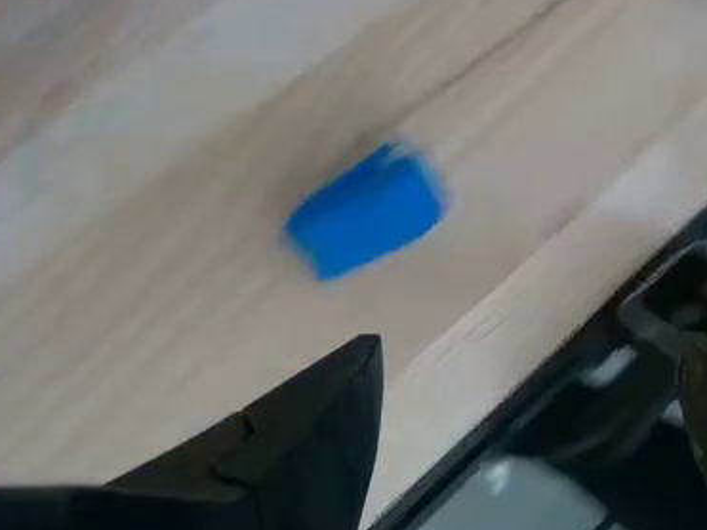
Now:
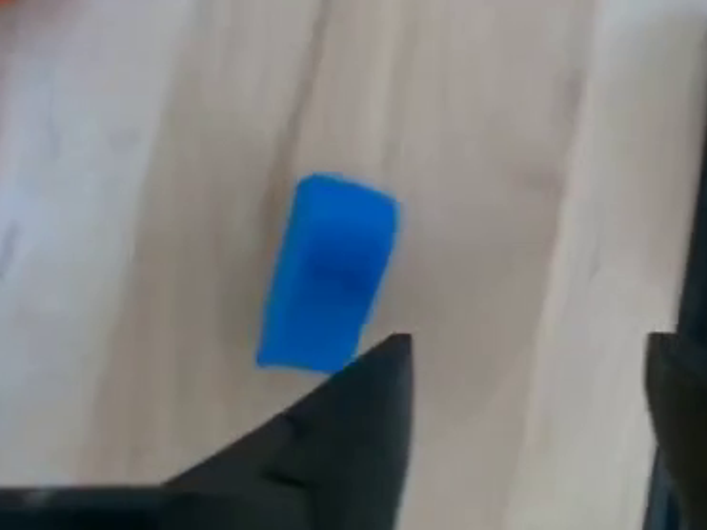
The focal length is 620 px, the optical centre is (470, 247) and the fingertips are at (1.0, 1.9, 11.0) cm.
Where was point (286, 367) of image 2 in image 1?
[302, 249]
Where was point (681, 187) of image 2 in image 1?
[569, 323]
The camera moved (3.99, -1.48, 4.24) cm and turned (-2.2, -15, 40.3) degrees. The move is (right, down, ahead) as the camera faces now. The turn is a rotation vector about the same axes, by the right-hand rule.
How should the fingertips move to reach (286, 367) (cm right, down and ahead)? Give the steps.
Same point in image 1: (302, 249)
Lens distortion: small
Corrected for the turn = (302, 249) rotated by (2.2, 15, -40.3) degrees = (487, 278)
Shift in x = 487 - 286 = 201 px
Pixels from centre = 487 - 470 = 17 px
Depth = (focal length * move right - pixels from centre * move ahead) / shift = (620 * 3.99 - 17 * 4.24) / 201 = (2473.8 - 72.08) / 201 = 2401.72 / 201 = 11.9 cm
Right of the camera = (x - centre x) * depth / focal length = (286 - 470) * 11.9 / 620 = -3.5 cm
Down from the camera = (y - centre y) * depth / focal length = (367 - 247) * 11.9 / 620 = 2.3 cm
From the fingertips = (right, down, depth) - fingertips = (-3.5, 2.3, 11.9) - (1.0, 1.9, 11.0) = (-4.5, 0.4, 0.9) cm
If I closed now, would that point be between the fingertips? maybe
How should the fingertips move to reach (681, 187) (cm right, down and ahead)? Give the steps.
Same point in image 1: (569, 323)
Lens distortion: small
Corrected for the turn = (569, 323) rotated by (2.2, 15, -40.3) degrees = (753, 159)
Shift in x = 753 - 681 = 72 px
Pixels from centre = 753 - 470 = 283 px
Depth = (focal length * move right - pixels from centre * move ahead) / shift = (620 * 3.99 - 283 * 4.24) / 72 = (2473.8 - 1199.92) / 72 = 1273.88 / 72 = 17.7 cm
Right of the camera = (x - centre x) * depth / focal length = (681 - 470) * 17.7 / 620 = 6.0 cm
Down from the camera = (y - centre y) * depth / focal length = (187 - 247) * 17.7 / 620 = -1.7 cm
From the fingertips = (right, down, depth) - fingertips = (6.0, -1.7, 17.7) - (1.0, 1.9, 11.0) = (5.0, -3.6, 6.7) cm
If I closed now, would that point be between the fingertips? no
